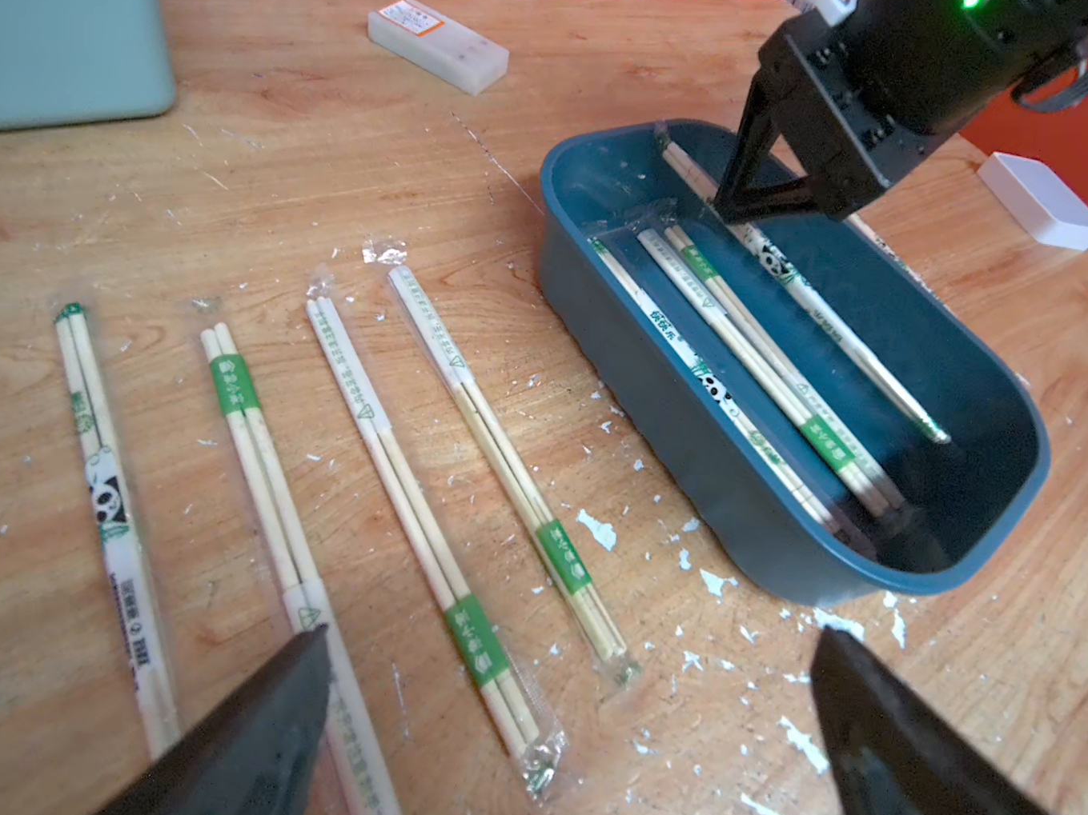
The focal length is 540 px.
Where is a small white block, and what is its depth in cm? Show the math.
Pixel: (415, 31)
Endpoints: (376, 10), (500, 78)
Span in pixels = √((500 − 376)² + (78 − 10)²) = 141 px
Real span ≈ 10.2 cm
Depth = focal length × real span ÷ span in pixels = 540 × 10.2 ÷ 141 = 39.1 cm
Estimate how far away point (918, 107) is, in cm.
19.2
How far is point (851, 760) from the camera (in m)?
0.076
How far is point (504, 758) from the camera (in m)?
0.176
